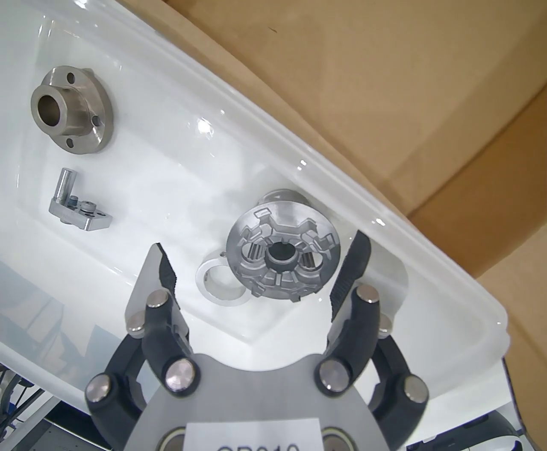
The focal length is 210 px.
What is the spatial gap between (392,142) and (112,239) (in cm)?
23.9

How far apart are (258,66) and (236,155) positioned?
0.055 m

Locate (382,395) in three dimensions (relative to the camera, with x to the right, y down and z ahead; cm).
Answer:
(3.7, 5.8, 6.8)

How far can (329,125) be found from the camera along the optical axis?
126mm

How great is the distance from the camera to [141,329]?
0.074 metres

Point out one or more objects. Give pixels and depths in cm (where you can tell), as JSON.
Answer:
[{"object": "flange", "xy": [69, 109], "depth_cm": 12.0}, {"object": "toothed hub", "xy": [283, 256], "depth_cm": 11.6}, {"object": "clear tray", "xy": [385, 222]}]

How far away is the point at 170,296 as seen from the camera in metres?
0.083

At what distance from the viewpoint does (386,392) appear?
68 millimetres

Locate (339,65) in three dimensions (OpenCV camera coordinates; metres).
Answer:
(0.036, -0.091, 0.112)

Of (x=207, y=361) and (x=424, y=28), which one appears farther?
(x=424, y=28)

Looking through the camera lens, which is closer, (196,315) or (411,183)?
(411,183)

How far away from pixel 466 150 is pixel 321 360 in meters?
0.141

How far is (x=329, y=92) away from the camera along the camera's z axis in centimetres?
11.9

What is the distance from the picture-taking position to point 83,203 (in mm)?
165

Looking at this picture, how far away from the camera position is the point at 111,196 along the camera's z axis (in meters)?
0.165

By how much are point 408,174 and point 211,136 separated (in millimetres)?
131

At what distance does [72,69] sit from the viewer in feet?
0.386

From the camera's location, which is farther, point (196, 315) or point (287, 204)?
point (196, 315)
